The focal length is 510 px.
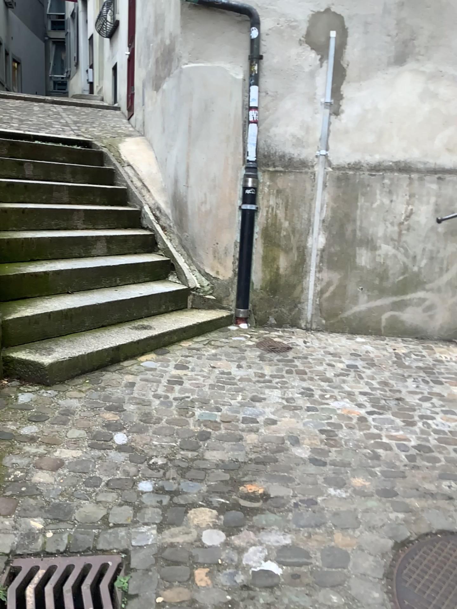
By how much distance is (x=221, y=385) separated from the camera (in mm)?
3010

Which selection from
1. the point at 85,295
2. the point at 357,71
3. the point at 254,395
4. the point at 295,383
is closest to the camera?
the point at 254,395

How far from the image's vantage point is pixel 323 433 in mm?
2537

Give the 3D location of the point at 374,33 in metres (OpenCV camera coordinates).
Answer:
(1.12, -2.03, 3.88)

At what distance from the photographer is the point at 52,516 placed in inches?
73.0

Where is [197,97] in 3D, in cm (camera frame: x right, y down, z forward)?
(-25, -164, 415)

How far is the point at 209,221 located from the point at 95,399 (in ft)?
6.43

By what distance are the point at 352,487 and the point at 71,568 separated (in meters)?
1.13

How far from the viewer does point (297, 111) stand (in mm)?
3988

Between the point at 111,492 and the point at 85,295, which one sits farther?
the point at 85,295

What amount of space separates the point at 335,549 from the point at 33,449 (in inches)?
52.2

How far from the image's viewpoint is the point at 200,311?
4.02m

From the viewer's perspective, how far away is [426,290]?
4016 millimetres

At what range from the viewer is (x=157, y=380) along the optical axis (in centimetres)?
299

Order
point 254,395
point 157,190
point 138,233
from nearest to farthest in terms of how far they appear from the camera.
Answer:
point 254,395 < point 138,233 < point 157,190

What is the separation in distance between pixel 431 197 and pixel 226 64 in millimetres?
1919

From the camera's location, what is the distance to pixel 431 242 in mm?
3979

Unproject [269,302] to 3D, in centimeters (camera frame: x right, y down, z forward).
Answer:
(34, 4, 413)

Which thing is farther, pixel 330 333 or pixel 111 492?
pixel 330 333

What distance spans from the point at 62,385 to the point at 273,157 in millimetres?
2405

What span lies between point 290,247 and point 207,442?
2088 millimetres

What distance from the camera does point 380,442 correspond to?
97.4 inches

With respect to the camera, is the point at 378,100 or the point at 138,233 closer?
the point at 378,100
